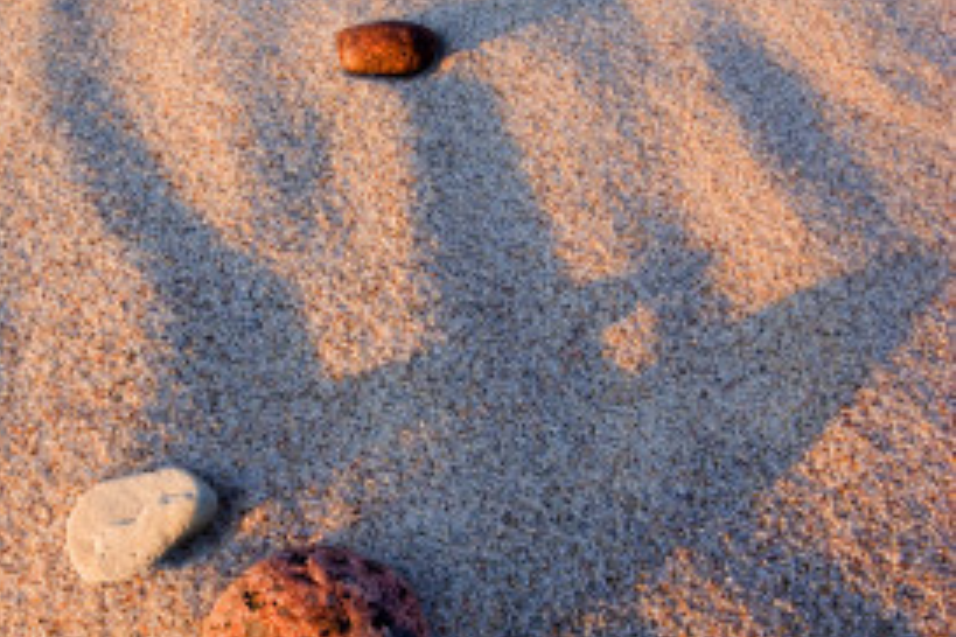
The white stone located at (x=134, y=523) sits 35.7cm from the camera.
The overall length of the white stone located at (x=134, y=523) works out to 3.8cm.
